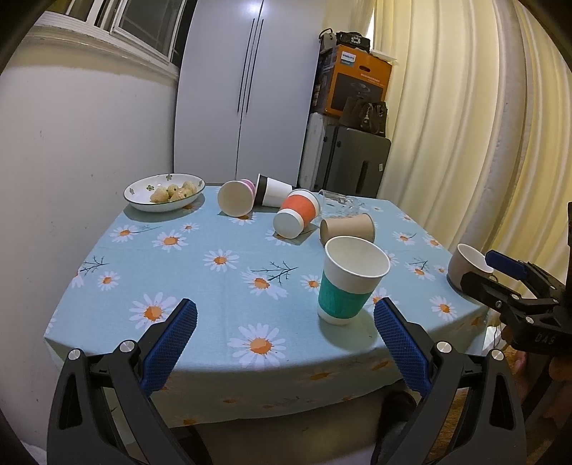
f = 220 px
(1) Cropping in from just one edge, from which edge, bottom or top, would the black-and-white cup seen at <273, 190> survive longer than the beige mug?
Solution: bottom
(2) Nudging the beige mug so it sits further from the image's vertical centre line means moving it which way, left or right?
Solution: right
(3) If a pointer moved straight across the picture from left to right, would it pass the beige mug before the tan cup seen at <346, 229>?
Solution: no
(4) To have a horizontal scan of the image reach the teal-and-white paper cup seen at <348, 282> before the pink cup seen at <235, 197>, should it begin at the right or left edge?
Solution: right
